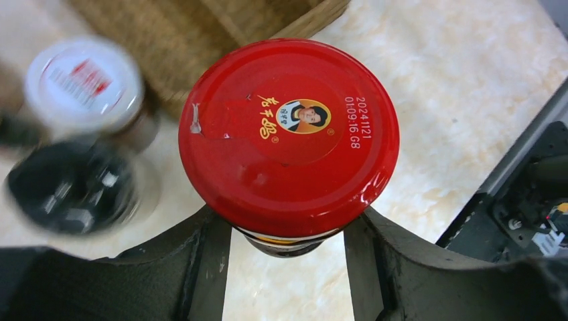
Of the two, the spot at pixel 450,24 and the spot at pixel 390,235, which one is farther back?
the spot at pixel 450,24
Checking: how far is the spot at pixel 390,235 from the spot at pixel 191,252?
5.8 centimetres
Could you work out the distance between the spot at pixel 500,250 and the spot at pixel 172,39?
45.4 centimetres
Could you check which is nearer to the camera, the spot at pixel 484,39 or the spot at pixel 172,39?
the spot at pixel 172,39
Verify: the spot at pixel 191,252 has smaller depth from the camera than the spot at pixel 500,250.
yes
